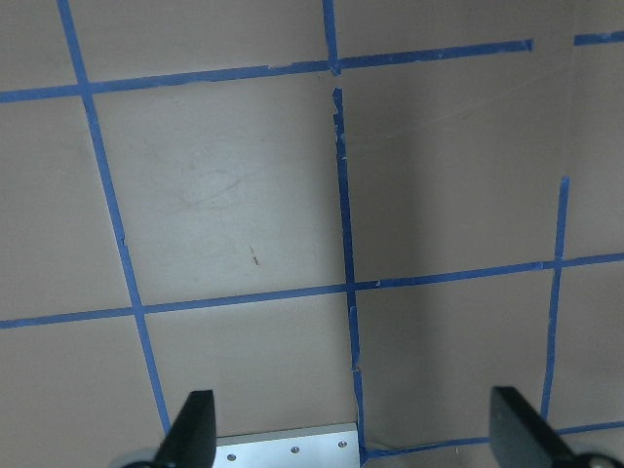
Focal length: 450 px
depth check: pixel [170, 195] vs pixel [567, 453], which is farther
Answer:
pixel [170, 195]
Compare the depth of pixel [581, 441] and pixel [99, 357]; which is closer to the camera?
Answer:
pixel [99, 357]
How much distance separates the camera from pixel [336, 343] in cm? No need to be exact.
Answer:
roughly 54 centimetres
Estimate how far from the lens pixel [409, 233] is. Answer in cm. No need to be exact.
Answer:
roughly 50 centimetres
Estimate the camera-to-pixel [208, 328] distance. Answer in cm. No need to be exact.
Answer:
roughly 52 centimetres
